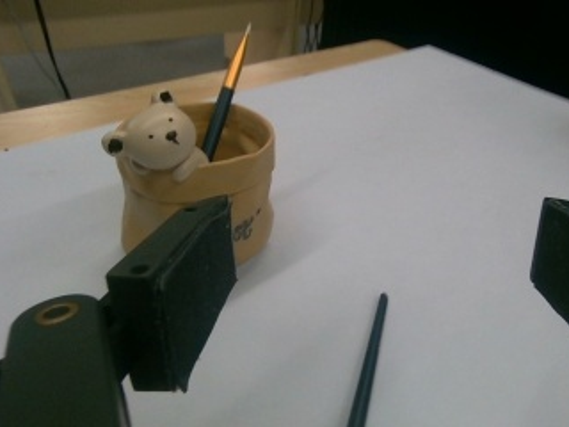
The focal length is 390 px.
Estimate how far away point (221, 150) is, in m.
0.235
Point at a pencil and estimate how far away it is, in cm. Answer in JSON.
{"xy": [223, 102], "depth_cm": 21.9}
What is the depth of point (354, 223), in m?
0.279
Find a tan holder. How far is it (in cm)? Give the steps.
Location: (235, 175)
Edge pixels: (123, 185), (269, 185)
Size in pixels = 269 - 123 = 146 px
Actual size ~ 7.0 cm
Distance from the camera = focal length * actual size / size in pixels = 390 * 7.0 / 146 = 18.7 cm
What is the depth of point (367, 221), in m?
0.284
